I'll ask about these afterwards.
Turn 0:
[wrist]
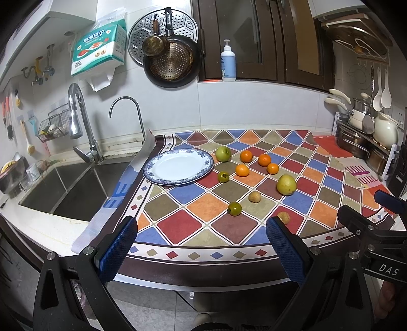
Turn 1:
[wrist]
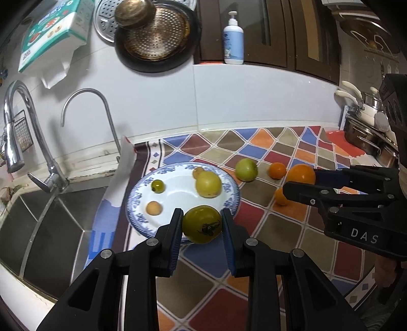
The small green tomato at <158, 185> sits 0.305 m from the camera.
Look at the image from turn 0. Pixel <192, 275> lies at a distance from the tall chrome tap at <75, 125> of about 0.499 m.
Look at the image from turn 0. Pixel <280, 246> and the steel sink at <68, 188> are 0.702 m apart.
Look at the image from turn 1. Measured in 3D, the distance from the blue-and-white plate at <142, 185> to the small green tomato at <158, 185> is 0.046 m.
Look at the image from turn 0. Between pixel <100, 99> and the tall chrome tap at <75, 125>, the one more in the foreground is the tall chrome tap at <75, 125>.
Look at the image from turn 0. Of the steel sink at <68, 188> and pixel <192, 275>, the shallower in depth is pixel <192, 275>.
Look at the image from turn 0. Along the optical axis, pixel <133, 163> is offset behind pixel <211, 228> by 0.227 m.
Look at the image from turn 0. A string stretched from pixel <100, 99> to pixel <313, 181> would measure 0.900 m.
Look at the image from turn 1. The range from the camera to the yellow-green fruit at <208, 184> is 0.275 m.
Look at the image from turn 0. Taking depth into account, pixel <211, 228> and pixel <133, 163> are 0.369 m apart.
